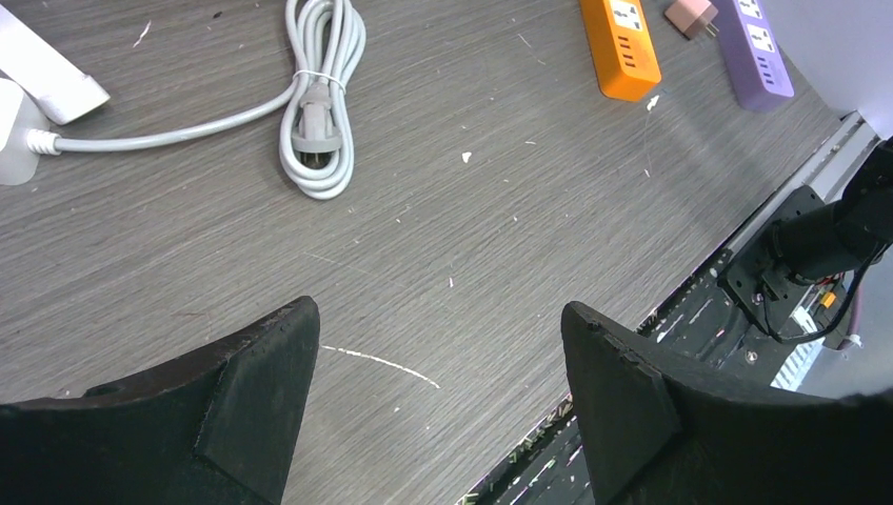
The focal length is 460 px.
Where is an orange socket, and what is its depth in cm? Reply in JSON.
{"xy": [628, 71], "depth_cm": 41.5}
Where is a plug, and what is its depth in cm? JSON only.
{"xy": [317, 139], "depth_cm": 28.2}
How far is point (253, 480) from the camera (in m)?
0.099
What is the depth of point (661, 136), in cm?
44.8
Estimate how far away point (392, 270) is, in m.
0.311
